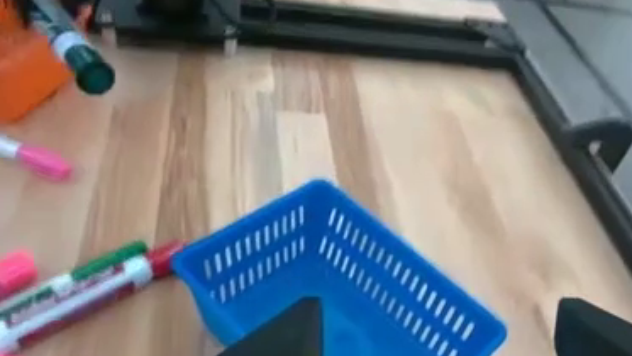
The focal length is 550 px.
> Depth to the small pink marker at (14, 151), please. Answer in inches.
About 16.1 in
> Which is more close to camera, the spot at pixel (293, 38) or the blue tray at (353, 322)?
The blue tray at (353, 322)
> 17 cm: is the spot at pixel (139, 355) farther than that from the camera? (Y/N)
Y
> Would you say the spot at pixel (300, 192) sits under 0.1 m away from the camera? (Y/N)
N
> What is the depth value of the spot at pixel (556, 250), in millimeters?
About 415 mm
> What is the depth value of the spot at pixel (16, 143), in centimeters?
About 41.4 cm
